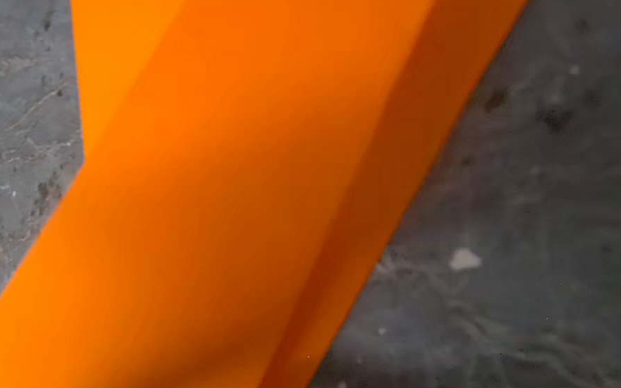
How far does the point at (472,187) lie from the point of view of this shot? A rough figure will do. 4 inches
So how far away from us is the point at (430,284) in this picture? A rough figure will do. 4 inches
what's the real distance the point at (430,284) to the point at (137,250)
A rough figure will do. 2 inches
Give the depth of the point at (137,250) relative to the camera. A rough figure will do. 4 inches
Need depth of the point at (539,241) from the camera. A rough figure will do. 4 inches
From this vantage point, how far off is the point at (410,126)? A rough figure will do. 4 inches
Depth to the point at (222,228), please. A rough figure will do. 4 inches
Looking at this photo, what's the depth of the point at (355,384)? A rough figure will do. 4 inches
